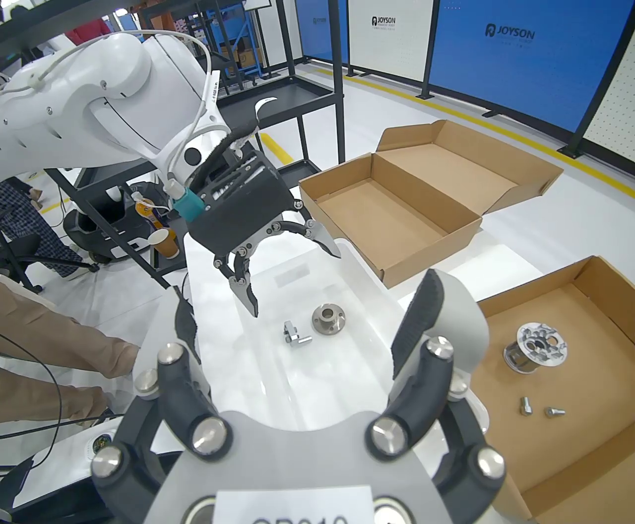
distance from camera to point (307, 298)? Round it. Tell me briefly. Answer: Close to 0.4 m.
between point (476, 118) and point (91, 271) which is further from camera
Tell me briefly. Answer: Point (476, 118) is the more distant one.
Please compare point (323, 129) and point (277, 266) and say which is nearer to the camera. Tell me briefly. Answer: Point (277, 266) is closest.
What's the distance to point (392, 87) from the camera position? Round it. Tell me briefly. Answer: About 2.6 m.
For the log: distance between point (323, 129) and point (277, 266)? Round it. Tell me briefly. Answer: About 2.1 m, straight-line.
Calculate the distance from point (378, 89) to point (476, 118). Round it. Tell me briefly. Answer: About 1.2 m.
How much distance lies between point (91, 271) and point (392, 87), point to point? Round it. Tell me briefly. Answer: Close to 3.3 m.
Where along the depth axis is point (378, 89), counting from the camera? Round it. Tell me briefly. Answer: The camera is 2.6 m from point (378, 89).
